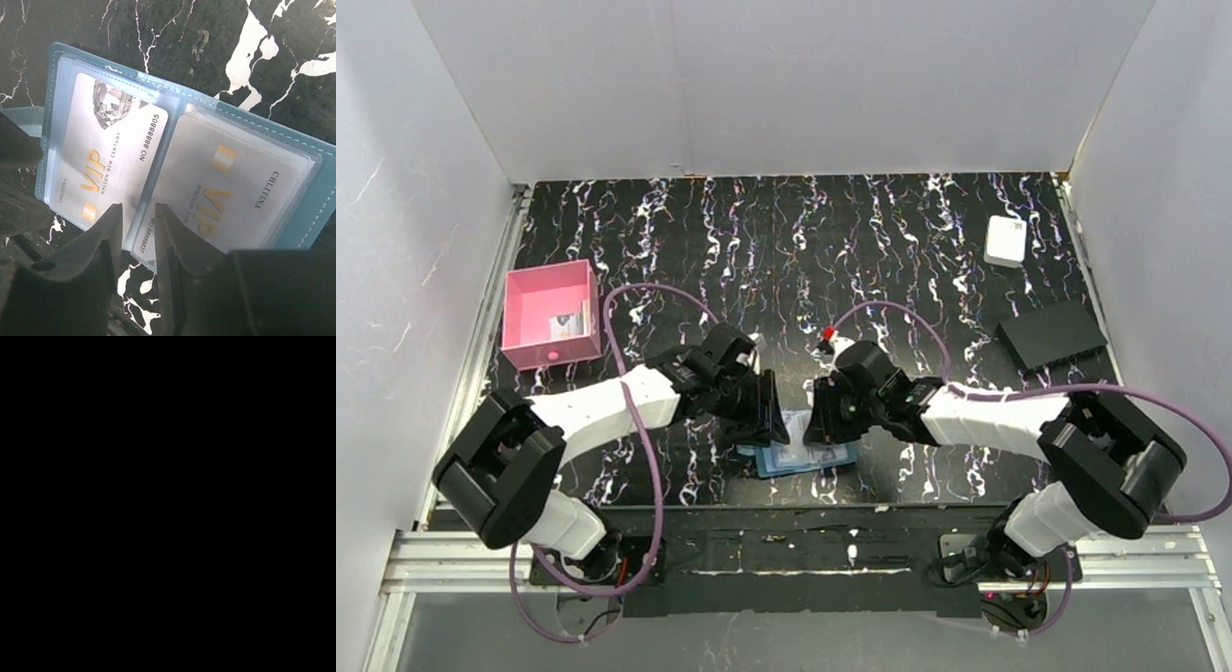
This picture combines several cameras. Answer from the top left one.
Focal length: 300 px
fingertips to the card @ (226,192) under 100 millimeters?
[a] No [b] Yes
b

